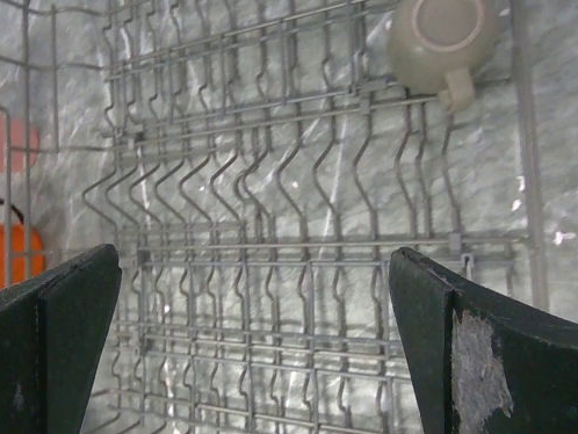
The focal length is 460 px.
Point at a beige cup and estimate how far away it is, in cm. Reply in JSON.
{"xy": [443, 35], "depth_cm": 26.6}
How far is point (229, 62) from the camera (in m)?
0.406
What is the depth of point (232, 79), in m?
0.403
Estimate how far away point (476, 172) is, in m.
0.312
